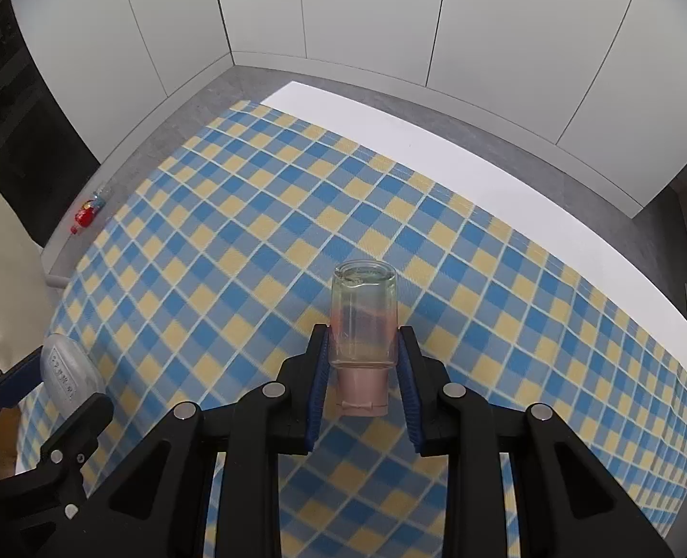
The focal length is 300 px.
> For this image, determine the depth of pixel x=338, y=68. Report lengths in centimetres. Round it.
86cm
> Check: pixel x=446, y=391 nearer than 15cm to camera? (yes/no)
Yes
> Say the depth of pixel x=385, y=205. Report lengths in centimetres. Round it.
16cm
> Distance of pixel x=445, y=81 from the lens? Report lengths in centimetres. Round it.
73cm
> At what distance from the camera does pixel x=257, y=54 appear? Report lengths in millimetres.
932mm
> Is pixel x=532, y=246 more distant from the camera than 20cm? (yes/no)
No
